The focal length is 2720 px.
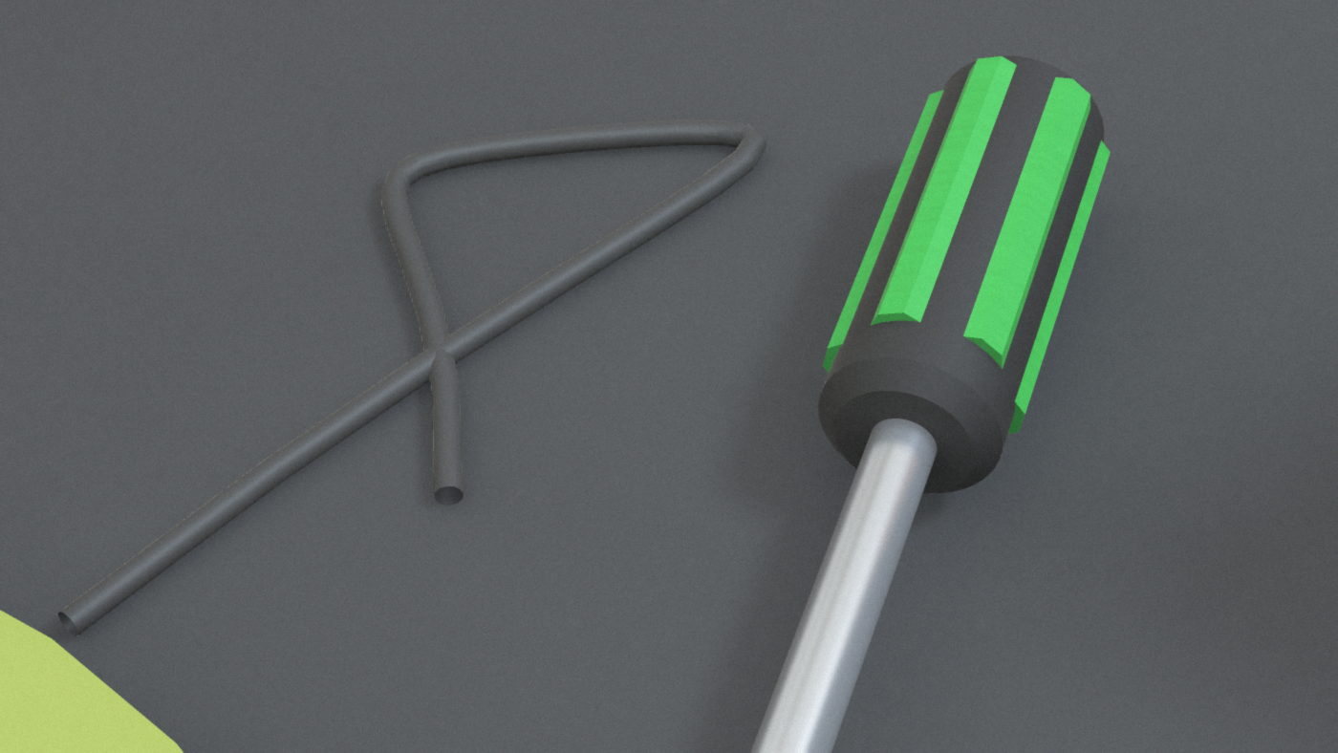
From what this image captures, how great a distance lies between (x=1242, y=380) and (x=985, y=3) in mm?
88

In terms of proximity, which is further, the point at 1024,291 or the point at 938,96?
the point at 938,96

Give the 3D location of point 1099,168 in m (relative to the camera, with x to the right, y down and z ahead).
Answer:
(0.061, -0.030, 0.388)

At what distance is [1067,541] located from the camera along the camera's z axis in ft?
1.175

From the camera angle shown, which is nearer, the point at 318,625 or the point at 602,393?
the point at 318,625

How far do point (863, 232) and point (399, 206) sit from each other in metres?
0.068

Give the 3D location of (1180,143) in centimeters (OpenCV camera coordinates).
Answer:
(7.8, -3.5, 41.3)

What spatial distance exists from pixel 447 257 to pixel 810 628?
0.318 feet

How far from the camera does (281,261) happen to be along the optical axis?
1.293 feet

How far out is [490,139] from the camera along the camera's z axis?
1.335ft

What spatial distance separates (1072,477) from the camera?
1.201 ft

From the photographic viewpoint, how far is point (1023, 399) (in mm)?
356

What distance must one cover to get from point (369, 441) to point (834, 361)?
0.213 ft

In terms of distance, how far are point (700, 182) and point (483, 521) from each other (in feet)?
0.227

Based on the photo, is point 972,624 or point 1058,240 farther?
point 1058,240

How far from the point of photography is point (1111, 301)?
0.389m

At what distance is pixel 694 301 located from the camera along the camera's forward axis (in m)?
0.389

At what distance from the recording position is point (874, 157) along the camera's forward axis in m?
0.410

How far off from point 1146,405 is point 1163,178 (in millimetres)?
47

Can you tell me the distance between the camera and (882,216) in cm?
37.6

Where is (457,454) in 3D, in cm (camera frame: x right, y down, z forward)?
(-2.8, 1.0, 36.4)
